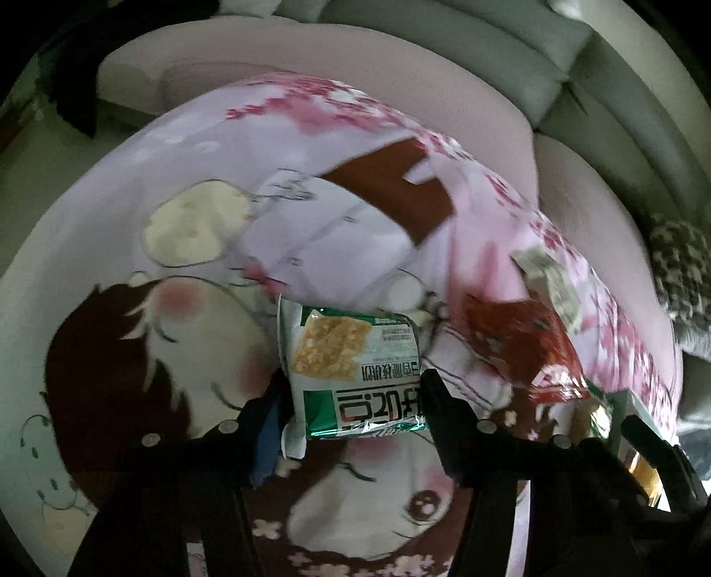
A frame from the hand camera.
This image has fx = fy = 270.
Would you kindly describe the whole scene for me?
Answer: A dark gripper is at the bottom of the view, with its two fingers on either side of a green-and-white snack packet. A red foil packet and some other small packets are off to the right, on a cloth printed with cartoon figures and pink blossoms. A pink and grey sofa stretches across the background, and the lighting is rather dim.
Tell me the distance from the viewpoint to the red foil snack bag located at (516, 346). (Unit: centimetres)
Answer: About 12.1 centimeters.
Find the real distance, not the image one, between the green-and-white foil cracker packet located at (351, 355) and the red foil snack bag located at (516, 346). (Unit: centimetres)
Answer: approx 8.5 centimeters
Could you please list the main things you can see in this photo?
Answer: I can see a green-and-white snack packet, a red foil packet, a few other small packets, a cartoon-print cloth, a sofa with cushions and a dark gripper.
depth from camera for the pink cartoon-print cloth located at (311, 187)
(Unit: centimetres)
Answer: Roughly 15.6 centimeters.
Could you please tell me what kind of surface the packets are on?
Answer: They are on a surface covered by a pale pink cloth with cartoon characters and blossoms, in front of a sofa.
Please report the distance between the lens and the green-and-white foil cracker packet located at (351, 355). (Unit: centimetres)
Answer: About 10.7 centimeters from the camera.
